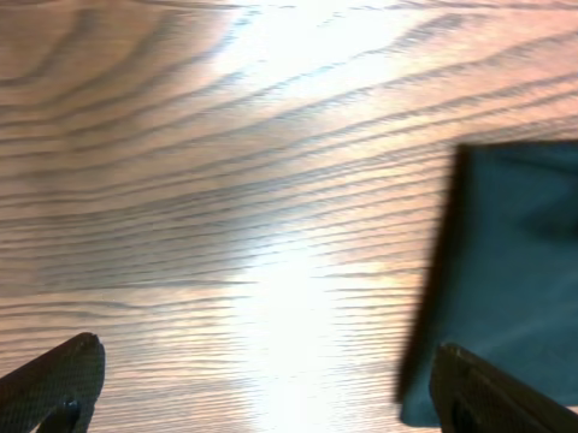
range to pixel (288,399):
9.6 in.
depth of pixel (52,337):
7.6 in.
pixel (564,49)/pixel (136,410) closer to camera:
Pixel (564,49).
pixel (199,47) or pixel (514,107) nearer camera:
Pixel (199,47).
pixel (171,182) depth value:
6.7 in.
